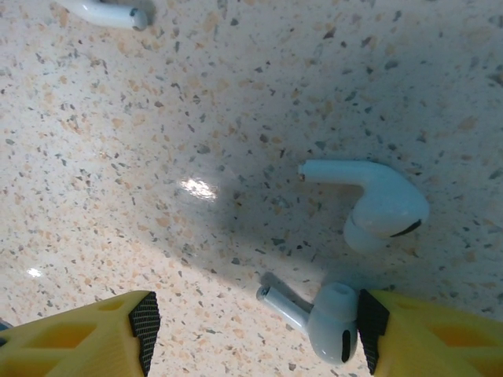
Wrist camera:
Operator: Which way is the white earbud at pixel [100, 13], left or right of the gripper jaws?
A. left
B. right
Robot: A.
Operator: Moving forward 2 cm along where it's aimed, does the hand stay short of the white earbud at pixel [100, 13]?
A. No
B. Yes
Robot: B.
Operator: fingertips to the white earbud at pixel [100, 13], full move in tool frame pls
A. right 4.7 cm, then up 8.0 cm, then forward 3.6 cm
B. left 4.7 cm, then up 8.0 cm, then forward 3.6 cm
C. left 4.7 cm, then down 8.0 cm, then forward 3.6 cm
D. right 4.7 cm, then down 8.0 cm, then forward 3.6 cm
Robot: B.
